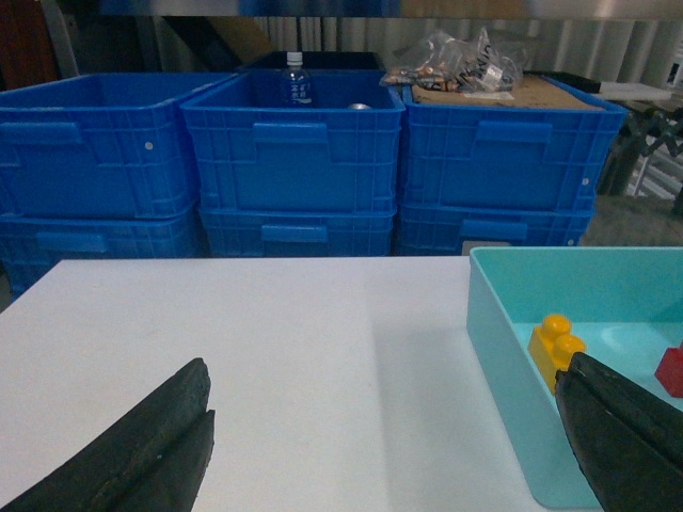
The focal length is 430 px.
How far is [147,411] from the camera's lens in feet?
0.269

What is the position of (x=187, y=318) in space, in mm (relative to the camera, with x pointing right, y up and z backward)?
(-197, -63, -519)

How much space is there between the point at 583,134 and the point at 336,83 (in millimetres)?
531

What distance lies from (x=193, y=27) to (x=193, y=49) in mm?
62

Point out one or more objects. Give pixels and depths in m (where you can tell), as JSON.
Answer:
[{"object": "blue box", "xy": [491, 320], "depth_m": 0.396}, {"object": "red block", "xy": [672, 371]}]

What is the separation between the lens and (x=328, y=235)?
68.4 cm

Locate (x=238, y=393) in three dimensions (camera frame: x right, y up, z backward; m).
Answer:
(-0.109, -0.122, -0.415)

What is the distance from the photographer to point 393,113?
1.948ft

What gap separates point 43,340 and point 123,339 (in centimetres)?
8.9

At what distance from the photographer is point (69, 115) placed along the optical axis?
551 millimetres

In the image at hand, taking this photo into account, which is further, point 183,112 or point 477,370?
point 183,112

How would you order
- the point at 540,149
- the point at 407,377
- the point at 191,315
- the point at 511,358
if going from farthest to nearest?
1. the point at 540,149
2. the point at 191,315
3. the point at 407,377
4. the point at 511,358

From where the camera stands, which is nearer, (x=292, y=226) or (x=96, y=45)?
(x=292, y=226)

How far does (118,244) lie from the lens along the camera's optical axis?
63.9cm

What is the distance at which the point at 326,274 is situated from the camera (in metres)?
0.606

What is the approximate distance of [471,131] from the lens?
634 millimetres

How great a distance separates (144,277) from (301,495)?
39.9 cm

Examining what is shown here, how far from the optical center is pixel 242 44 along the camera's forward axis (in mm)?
1374
